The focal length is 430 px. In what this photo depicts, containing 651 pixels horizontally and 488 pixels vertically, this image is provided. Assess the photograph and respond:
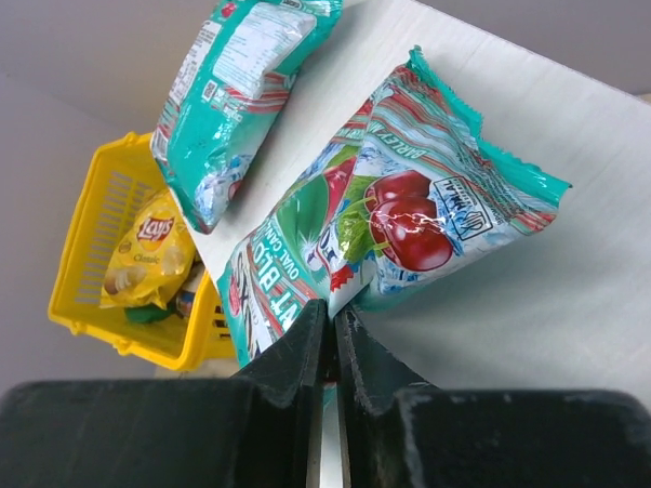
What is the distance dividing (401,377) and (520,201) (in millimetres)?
73

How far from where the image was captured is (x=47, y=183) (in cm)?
78.3

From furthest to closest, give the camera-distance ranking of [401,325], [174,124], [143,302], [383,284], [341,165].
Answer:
[143,302] > [174,124] > [401,325] > [341,165] > [383,284]

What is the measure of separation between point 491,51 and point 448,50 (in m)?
0.022

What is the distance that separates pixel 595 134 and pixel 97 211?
0.809m

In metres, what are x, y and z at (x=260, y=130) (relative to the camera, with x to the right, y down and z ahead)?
(-0.038, -0.066, 0.249)

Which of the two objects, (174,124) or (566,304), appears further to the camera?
(174,124)

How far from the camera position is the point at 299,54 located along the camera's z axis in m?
0.238

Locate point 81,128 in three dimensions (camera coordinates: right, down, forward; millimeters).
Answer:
(-469, -223, 823)

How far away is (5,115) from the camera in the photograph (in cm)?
73.3

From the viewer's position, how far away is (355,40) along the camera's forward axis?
0.238 metres

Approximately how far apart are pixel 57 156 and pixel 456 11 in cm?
73.6

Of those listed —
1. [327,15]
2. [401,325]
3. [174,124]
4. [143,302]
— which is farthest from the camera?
[143,302]

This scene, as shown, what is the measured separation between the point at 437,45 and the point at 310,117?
0.079 metres

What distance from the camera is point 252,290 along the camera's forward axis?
169 millimetres

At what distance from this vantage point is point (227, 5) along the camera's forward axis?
285mm

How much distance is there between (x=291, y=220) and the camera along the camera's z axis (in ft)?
0.511

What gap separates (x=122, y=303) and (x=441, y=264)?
2.218 ft

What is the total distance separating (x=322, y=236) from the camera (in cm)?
13.8

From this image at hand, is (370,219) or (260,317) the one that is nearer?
(370,219)

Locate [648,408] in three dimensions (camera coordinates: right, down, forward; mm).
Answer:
(24, 12, 31)

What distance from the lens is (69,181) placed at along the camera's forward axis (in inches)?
31.91

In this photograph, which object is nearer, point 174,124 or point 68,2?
point 174,124
